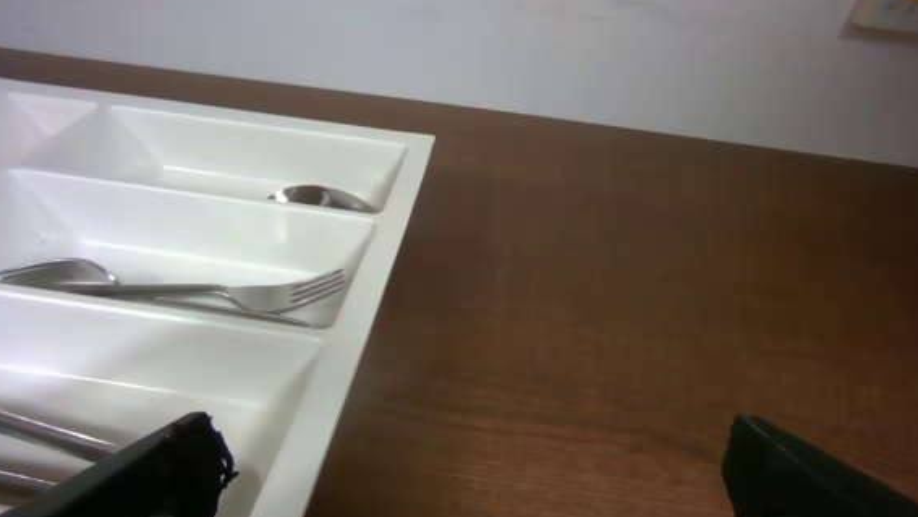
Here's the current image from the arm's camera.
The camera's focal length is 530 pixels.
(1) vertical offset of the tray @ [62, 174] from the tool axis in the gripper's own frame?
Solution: 26 millimetres down
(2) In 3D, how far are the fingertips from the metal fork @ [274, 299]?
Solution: approximately 261 millimetres
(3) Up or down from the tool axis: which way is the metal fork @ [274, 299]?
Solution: down
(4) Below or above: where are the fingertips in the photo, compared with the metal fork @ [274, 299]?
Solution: below
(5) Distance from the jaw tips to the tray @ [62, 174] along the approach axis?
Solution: approximately 253 millimetres
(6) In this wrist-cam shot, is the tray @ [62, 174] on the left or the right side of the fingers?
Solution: left
